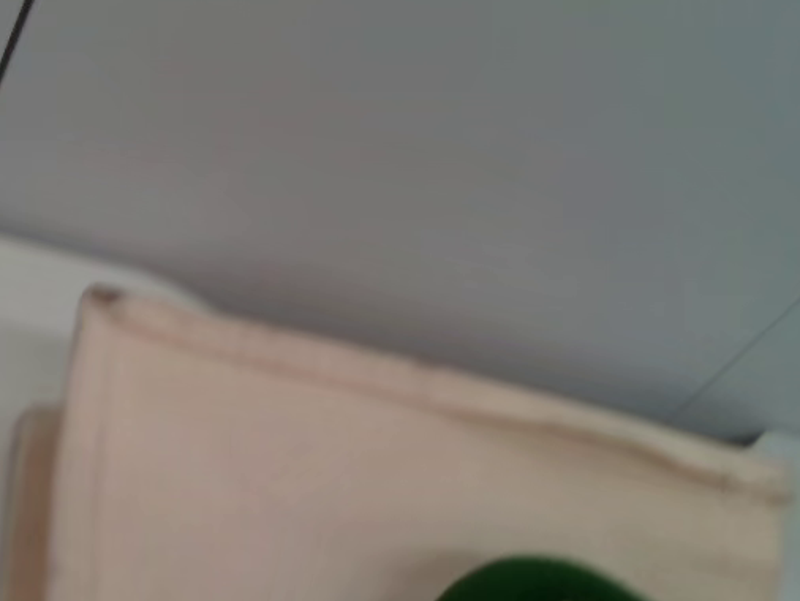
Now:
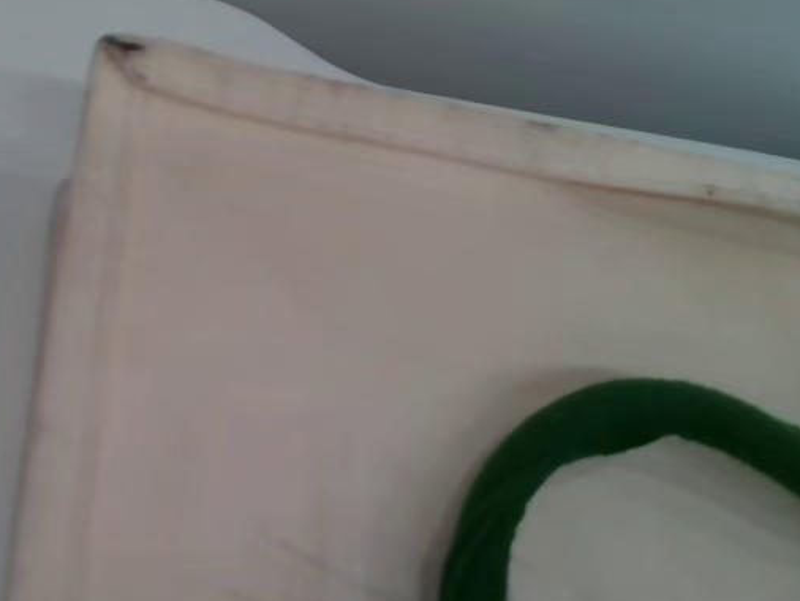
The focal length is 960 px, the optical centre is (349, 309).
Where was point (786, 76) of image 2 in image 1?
[598, 365]
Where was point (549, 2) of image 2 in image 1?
[411, 295]
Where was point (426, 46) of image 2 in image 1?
[310, 325]
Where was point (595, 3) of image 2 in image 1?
[447, 299]
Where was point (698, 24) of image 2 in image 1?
[527, 320]
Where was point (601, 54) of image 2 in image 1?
[452, 340]
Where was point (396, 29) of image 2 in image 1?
[286, 310]
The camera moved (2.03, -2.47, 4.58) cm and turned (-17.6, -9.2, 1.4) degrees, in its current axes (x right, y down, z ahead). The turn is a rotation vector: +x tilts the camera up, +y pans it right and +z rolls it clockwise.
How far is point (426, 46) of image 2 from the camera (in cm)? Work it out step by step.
Match in image 1: (310, 325)
Lens distortion: small
Without the rotation = (310, 325) rotated by (17.6, 9.2, -1.4) degrees = (464, 19)
Disparity in x = 464 − 426 = 38 px
Pixels from centre = 464 − 349 = 115 px
Depth = (focal length × move right − pixels from centre × move ahead) / disparity = (960 × 2.03 − 115 × 4.58) / 38 = (1948.8 − 526.7) / 38 = 1422.1 / 38 = 37.4 cm
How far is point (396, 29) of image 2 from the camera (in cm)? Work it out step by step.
Match in image 1: (286, 310)
Lens distortion: small
Without the rotation = (286, 310) rotated by (17.6, 9.2, -1.4) degrees = (439, 4)
Disparity in x = 439 − 396 = 43 px
Pixels from centre = 439 − 349 = 90 px
Depth = (focal length × move right − pixels from centre × move ahead) / disparity = (960 × 2.03 − 90 × 4.58) / 43 = (1948.8 − 412.2) / 43 = 1536.6 / 43 = 35.7 cm
